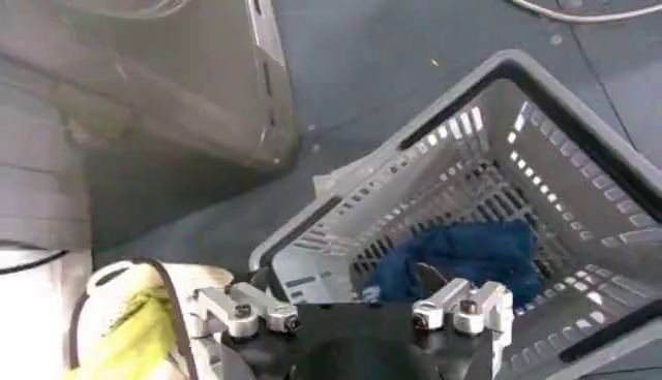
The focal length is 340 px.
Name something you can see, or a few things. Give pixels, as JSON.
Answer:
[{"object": "blue cloth", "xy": [455, 258]}]

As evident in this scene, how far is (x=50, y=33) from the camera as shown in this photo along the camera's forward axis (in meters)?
0.317
